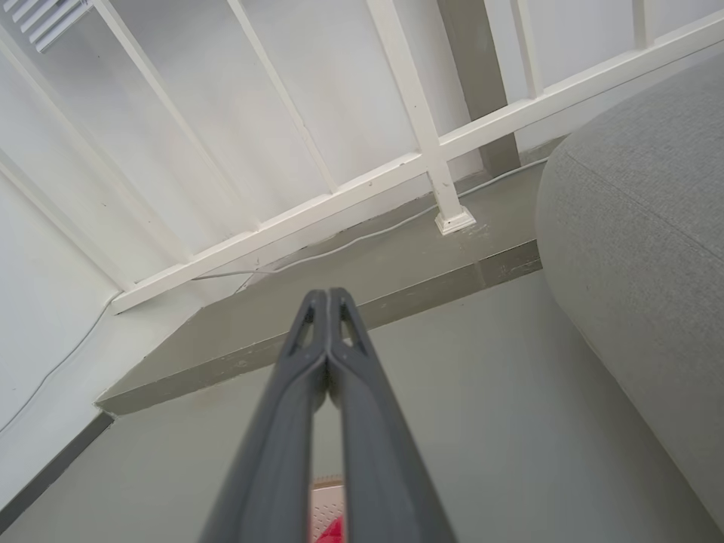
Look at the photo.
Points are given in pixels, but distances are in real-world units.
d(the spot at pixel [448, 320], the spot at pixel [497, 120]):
14.6 inches
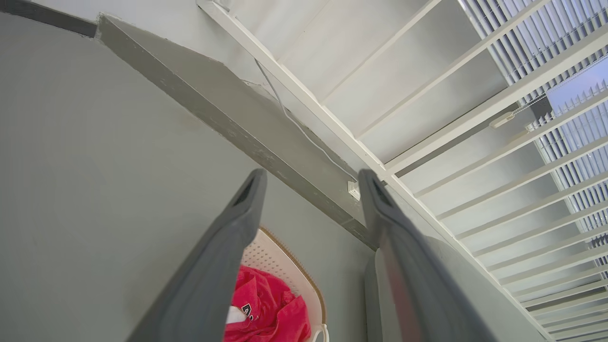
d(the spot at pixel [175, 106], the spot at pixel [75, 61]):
9.5 inches
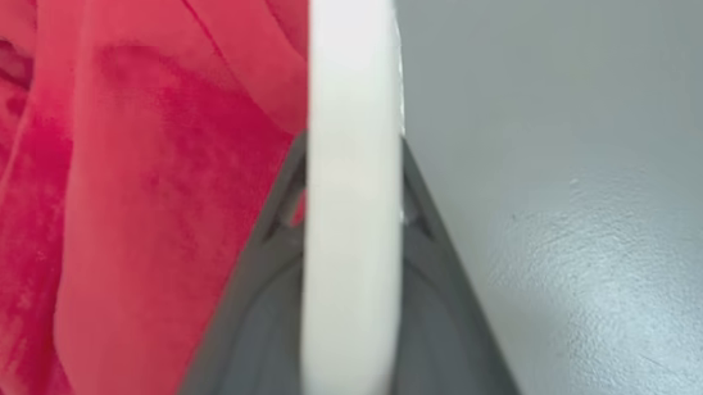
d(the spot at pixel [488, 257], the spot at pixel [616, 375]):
1.9 inches
